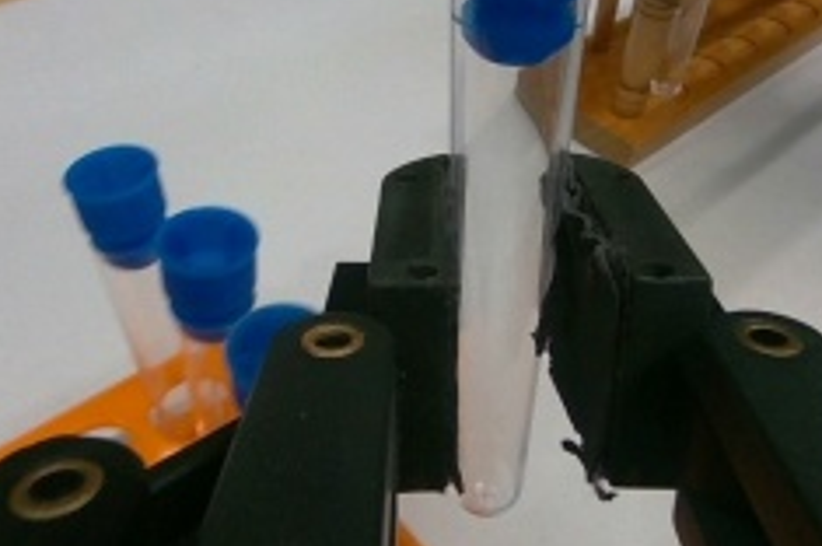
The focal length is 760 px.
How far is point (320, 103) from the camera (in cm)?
34.4
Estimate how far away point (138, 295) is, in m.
0.15
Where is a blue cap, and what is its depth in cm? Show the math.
Position in the image: (110, 180)
Edges: (105, 148), (130, 264)
Span in the image = √((130 - 105)² + (264 - 148)²) = 119 px
Real span ≈ 2.2 cm
Distance from the camera = focal length · real span / span in the image = 760 · 2.2 / 119 = 14.1 cm
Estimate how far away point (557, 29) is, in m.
0.07
